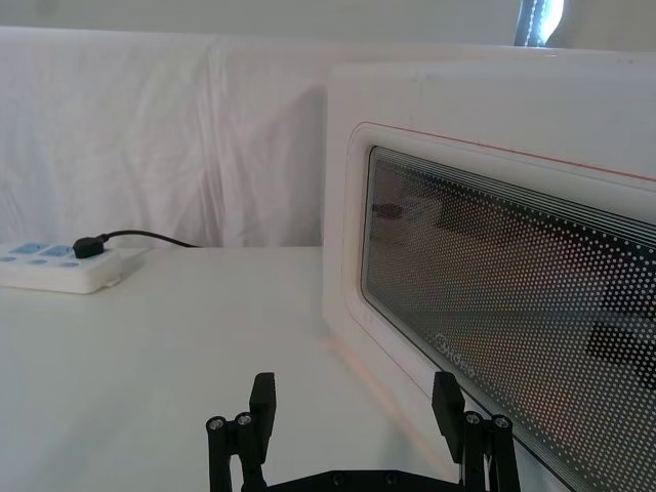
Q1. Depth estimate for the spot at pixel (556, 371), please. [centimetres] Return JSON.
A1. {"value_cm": 18.1}

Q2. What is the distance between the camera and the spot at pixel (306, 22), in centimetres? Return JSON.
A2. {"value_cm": 79.8}

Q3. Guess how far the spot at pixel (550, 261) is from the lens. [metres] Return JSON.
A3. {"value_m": 0.179}

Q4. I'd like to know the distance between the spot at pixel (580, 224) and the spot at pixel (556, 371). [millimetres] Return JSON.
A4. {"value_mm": 67}

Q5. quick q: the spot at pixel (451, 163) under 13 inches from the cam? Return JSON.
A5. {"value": true}

